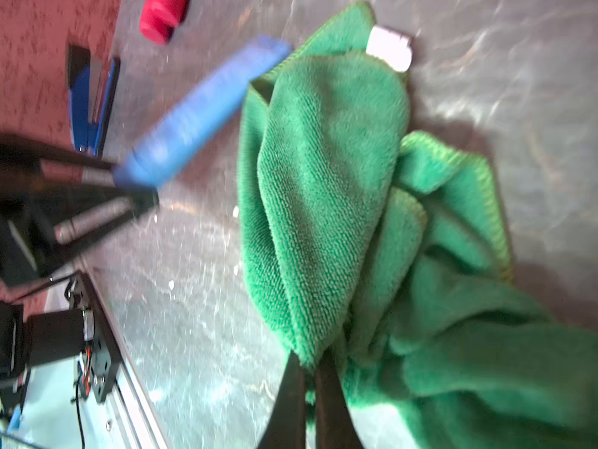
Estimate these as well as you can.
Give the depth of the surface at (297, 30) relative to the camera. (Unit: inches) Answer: 7.1
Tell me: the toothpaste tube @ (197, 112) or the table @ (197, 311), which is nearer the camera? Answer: toothpaste tube
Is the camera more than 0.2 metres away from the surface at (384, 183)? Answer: no
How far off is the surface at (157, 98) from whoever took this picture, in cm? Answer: 32.4
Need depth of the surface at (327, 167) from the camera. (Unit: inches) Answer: 4.1
